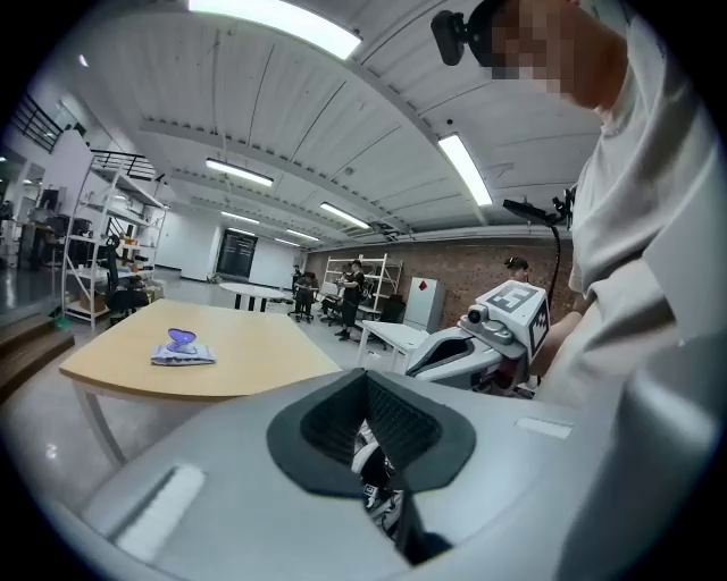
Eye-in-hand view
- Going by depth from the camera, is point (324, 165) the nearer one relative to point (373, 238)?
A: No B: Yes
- B
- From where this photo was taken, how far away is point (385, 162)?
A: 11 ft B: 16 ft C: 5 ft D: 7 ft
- D
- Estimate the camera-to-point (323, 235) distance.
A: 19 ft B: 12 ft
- A
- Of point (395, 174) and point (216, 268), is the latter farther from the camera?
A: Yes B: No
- A
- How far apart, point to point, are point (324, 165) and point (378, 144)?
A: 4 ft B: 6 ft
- A
